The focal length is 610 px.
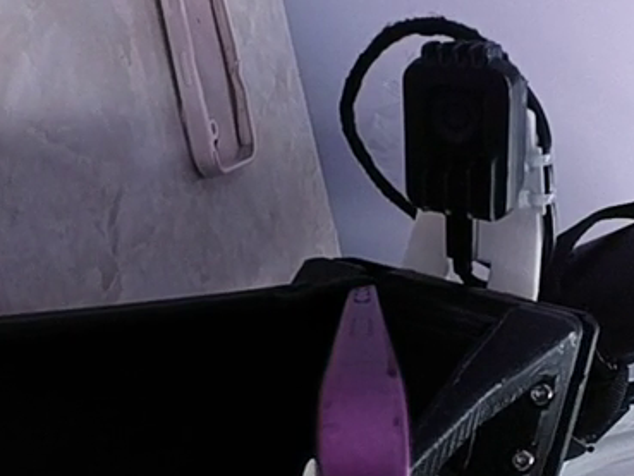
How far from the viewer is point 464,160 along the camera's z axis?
0.18 m

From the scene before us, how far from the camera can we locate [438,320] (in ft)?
0.62

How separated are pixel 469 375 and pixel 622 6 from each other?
0.55 metres

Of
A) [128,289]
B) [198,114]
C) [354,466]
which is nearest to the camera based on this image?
[354,466]

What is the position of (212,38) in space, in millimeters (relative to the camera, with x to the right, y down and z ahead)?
(-62, -116, 340)

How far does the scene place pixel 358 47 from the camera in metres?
0.61

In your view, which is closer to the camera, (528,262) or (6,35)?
(6,35)

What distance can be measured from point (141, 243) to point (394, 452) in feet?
0.64

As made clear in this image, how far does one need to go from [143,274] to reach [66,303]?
53 mm

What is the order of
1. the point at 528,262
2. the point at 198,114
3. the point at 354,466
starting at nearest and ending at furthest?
1. the point at 354,466
2. the point at 528,262
3. the point at 198,114

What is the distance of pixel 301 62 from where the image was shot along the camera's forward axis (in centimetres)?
62.6

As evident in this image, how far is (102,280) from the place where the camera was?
21.0 centimetres

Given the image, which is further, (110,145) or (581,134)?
(581,134)

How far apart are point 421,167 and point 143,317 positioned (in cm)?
11.1

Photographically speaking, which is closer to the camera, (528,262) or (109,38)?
(528,262)

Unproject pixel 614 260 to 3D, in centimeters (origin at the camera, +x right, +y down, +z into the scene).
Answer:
(12.2, 1.0, 23.0)

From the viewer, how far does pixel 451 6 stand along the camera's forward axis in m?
0.58

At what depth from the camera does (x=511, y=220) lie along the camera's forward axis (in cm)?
19.5

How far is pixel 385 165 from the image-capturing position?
639mm

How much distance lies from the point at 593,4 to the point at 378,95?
248 millimetres

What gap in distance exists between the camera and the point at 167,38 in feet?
0.96

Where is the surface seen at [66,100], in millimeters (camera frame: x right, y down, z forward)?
(-91, -48, 203)

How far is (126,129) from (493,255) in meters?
0.15
